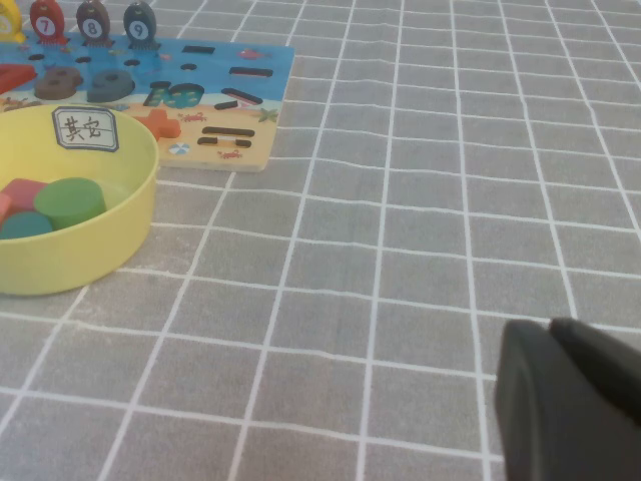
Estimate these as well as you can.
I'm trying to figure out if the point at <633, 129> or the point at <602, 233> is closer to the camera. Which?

the point at <602, 233>

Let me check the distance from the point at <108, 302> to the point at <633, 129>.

355 millimeters

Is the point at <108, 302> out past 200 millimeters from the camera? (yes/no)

yes

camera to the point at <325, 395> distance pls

256 millimeters

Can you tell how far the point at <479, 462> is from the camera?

234 millimeters

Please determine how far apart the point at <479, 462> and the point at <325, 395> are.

66 millimeters

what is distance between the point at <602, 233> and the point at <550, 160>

72 millimeters

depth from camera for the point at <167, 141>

394 millimeters

